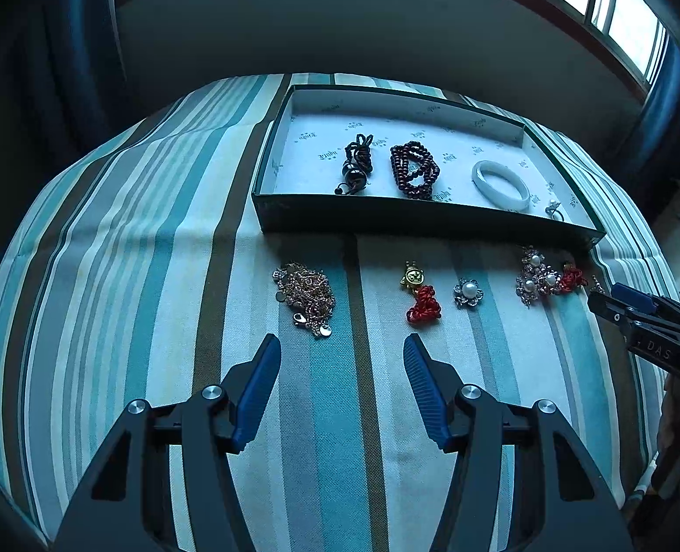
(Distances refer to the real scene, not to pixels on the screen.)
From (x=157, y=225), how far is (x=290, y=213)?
0.115m

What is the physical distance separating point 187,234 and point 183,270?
0.030 m

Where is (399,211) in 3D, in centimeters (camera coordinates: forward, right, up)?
(16.1, 3.7, 4.0)

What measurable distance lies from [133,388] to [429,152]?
1.016 ft

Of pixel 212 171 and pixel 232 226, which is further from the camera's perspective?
pixel 212 171

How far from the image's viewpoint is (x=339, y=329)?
5.79 inches

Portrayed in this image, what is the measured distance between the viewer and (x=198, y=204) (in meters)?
0.191

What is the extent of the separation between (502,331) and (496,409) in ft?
0.344

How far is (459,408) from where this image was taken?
71 mm

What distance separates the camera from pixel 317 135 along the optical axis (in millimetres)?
249

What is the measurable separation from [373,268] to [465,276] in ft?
0.214

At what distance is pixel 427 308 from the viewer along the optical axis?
0.150 meters

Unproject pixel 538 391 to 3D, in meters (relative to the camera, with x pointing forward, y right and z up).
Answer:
(0.129, 0.130, -0.077)

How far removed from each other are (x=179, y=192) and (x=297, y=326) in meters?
0.164

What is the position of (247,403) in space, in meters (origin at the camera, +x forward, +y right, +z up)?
(0.075, -0.029, -0.041)

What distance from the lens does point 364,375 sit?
135 mm

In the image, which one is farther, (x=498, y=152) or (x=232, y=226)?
(x=498, y=152)

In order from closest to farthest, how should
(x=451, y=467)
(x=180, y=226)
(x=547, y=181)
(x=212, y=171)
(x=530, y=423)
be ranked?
(x=530, y=423)
(x=451, y=467)
(x=180, y=226)
(x=212, y=171)
(x=547, y=181)

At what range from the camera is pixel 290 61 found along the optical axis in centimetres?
54.9

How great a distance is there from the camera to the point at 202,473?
44 millimetres

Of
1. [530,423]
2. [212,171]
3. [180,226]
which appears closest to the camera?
[530,423]

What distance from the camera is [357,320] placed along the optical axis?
15.1 cm

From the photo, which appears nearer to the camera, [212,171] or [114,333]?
[114,333]
